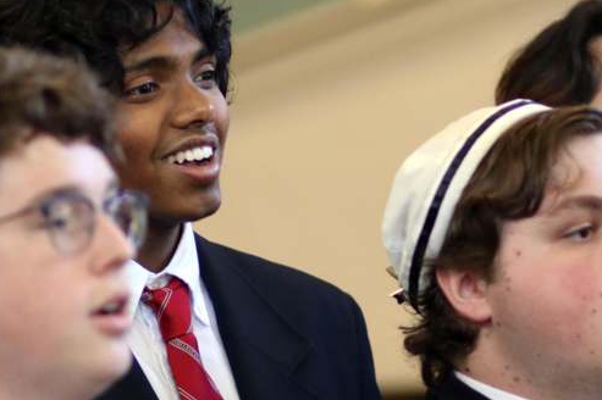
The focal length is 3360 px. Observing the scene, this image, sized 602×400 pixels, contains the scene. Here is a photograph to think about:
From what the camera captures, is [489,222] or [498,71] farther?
[498,71]

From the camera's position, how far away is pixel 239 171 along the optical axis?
16345 millimetres

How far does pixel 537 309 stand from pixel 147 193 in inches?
35.0

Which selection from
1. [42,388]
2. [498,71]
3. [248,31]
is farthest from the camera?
[248,31]

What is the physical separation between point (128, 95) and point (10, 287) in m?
1.67

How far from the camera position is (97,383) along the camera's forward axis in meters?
4.21

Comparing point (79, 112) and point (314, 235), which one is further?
point (314, 235)

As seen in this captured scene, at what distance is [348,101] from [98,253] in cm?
1127

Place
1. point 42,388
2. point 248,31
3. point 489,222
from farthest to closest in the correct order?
point 248,31
point 489,222
point 42,388

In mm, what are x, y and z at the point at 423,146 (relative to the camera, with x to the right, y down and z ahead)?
(203, -88, 5581)

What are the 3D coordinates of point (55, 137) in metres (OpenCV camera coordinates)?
(-0.32, -0.08, 4.42)

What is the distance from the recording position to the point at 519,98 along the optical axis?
695 centimetres

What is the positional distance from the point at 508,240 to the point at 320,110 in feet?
34.6

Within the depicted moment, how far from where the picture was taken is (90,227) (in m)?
4.29

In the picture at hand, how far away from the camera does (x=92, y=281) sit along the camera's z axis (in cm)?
423

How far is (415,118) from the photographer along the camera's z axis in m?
14.8

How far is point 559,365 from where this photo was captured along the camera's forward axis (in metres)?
5.11

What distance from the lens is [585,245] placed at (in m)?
5.16

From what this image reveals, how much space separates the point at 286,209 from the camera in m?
15.8

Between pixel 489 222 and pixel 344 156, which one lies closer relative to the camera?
pixel 489 222

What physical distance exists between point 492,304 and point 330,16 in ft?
34.3

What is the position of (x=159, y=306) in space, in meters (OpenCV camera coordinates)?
(-0.24, 0.18, 5.75)

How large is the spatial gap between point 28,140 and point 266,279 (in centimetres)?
187
